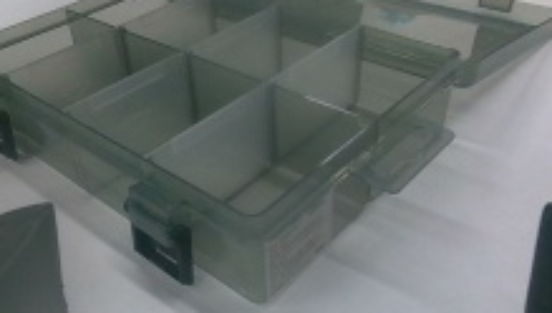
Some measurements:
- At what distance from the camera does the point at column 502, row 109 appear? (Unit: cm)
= 26.7
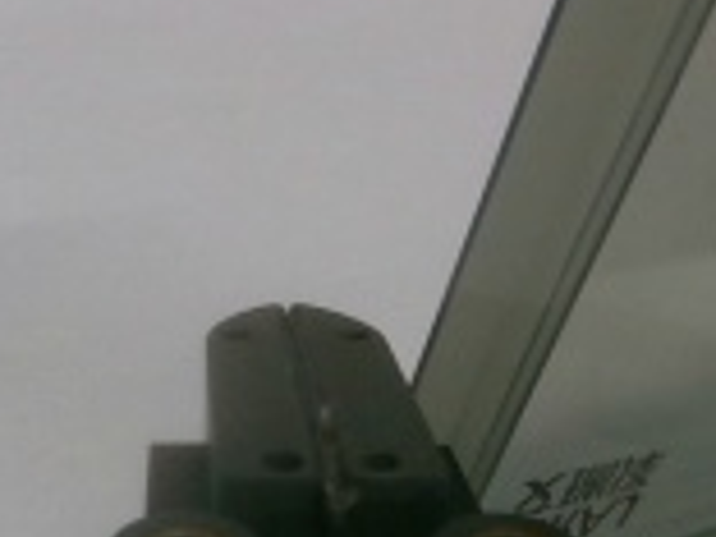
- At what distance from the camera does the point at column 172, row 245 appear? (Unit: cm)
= 19.0
